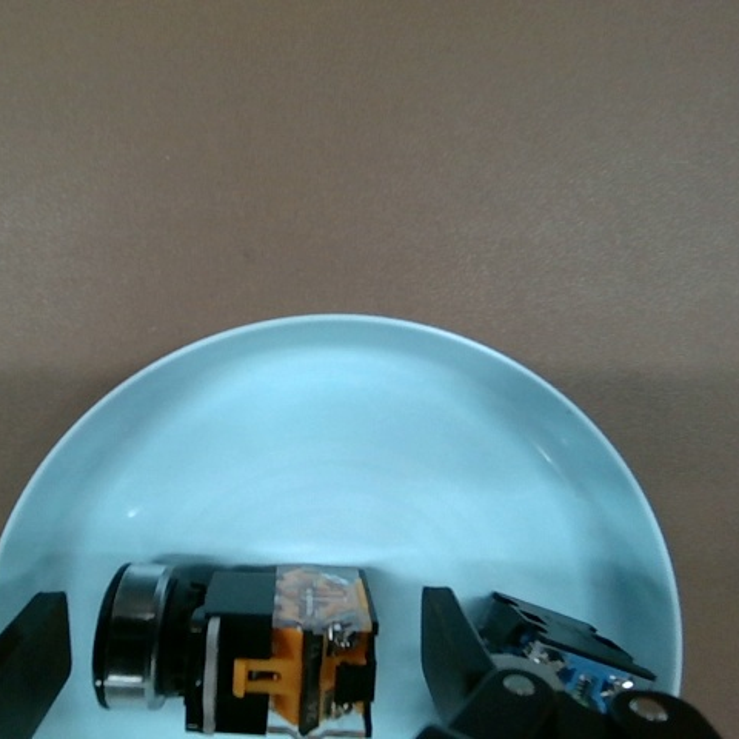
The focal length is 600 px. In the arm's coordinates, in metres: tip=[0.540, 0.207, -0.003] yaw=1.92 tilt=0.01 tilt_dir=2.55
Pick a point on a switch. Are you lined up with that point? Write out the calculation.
Switch: at (251, 650)
Going straight down, the gripper lands at: (249, 601)
Offset right in the image ≈ 0.002 m
Offset up in the image ≈ 0.002 m
Image right, in the arm's axes = (cos(yaw), sin(yaw)) = (cos(1.92), sin(1.92)) = (-0.342, 0.940)
Image up, in the arm's axes = (-sin(yaw), cos(yaw)) = (-0.940, -0.342)
Move = offset right * image right + offset up * image up = 0.002 * (-0.342, 0.940) + 0.002 * (-0.940, -0.342) = (-0.003, 0.001) m
New position = tip + move = (0.540, 0.207) + (-0.003, 0.001) = (0.537, 0.208) m
Length of the move = sqrt((-0.003)^2 + 0.001^2) = 0.003 m
Lined up (within 0.02 m)? 0.003 < 0.02, so yes
